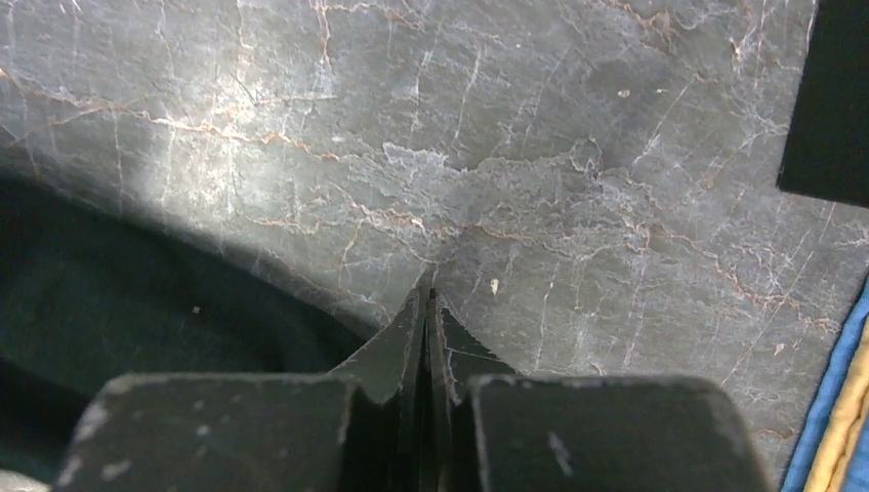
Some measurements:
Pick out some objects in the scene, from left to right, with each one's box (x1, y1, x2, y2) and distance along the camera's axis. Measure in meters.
- dark green cloth: [0, 179, 363, 479], 0.139 m
- black rectangular board: [778, 0, 869, 207], 0.134 m

